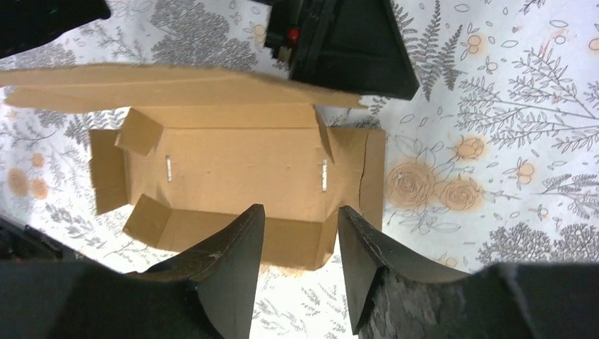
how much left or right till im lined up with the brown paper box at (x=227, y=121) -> left: 7.2 cm
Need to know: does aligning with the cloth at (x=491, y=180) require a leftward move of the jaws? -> nope
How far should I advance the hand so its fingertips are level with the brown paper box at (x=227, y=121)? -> about 14.8 cm
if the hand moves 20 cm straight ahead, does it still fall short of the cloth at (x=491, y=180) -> nope
